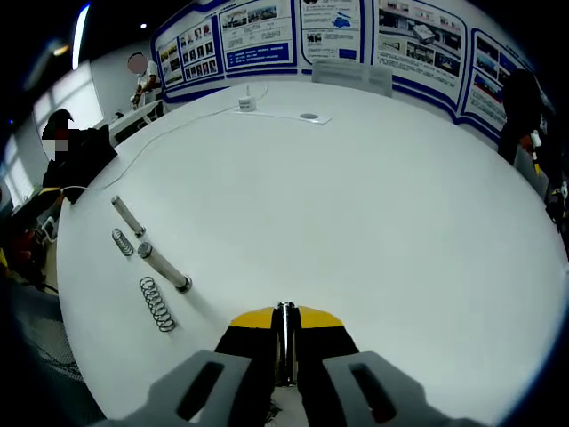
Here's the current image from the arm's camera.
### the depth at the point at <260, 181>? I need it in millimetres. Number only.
218

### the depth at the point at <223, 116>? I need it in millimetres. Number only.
412

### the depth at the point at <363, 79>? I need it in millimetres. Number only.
691

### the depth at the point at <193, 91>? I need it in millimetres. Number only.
2543

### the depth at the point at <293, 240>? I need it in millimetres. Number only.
162

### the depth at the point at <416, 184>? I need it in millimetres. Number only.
208

